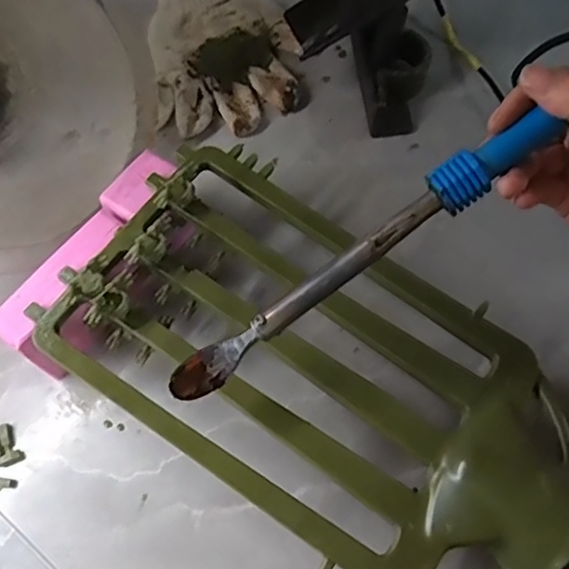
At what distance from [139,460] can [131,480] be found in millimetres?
14

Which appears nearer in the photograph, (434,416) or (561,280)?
(434,416)

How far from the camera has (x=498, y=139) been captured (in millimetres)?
309

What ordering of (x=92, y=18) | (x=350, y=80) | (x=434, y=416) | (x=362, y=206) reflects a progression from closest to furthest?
(x=434, y=416)
(x=92, y=18)
(x=362, y=206)
(x=350, y=80)

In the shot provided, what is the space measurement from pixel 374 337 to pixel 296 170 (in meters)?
0.184

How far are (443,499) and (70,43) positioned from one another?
411 mm

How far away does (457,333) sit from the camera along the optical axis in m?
0.398

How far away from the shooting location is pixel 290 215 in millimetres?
423

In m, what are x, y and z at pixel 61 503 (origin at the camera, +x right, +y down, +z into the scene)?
(-0.149, 0.147, 0.411)

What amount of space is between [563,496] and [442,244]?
0.721 ft

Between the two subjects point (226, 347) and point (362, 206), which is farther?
point (362, 206)

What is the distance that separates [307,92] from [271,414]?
333 mm

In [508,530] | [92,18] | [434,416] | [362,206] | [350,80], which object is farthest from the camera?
[350,80]

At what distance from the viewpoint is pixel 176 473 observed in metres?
0.414

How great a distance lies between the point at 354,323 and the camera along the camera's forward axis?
0.391 meters

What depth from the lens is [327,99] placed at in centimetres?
57.5

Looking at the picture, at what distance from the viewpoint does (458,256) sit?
1.578 ft

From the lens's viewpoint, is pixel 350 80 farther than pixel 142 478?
Yes

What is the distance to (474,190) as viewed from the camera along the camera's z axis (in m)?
0.303

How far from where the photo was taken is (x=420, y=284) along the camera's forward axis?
400 millimetres

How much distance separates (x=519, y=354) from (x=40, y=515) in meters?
0.334

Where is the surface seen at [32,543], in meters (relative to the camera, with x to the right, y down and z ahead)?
(-0.164, 0.169, 0.401)

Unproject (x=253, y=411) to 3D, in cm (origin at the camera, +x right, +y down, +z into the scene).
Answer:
(-1.8, 7.7, 36.4)
